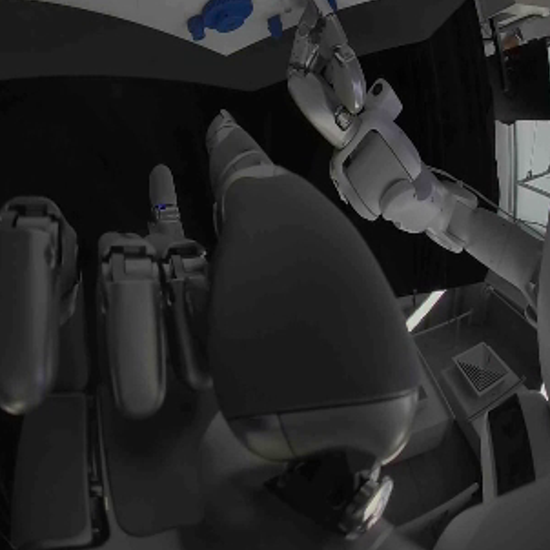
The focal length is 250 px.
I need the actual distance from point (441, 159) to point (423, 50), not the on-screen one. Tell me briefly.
Straight-line distance, point (441, 159) to point (423, 50): 0.528m.

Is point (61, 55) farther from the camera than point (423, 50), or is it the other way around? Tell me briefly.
Of point (61, 55) and point (423, 50), the more remote from the camera is point (423, 50).

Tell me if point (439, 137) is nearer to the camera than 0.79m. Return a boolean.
false

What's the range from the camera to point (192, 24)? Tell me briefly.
From the viewpoint of this photo, point (192, 24) is 0.203m away.

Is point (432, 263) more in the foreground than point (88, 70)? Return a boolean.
false

